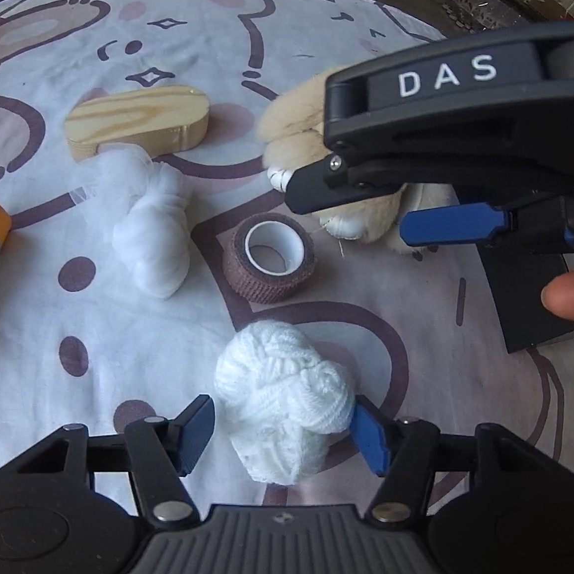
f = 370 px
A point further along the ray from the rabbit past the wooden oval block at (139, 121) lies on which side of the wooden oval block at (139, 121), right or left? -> Left.
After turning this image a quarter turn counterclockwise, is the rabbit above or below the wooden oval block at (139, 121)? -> Above.
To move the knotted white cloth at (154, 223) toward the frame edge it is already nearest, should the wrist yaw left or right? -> Right.
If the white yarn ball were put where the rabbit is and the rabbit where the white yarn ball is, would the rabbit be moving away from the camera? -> No.
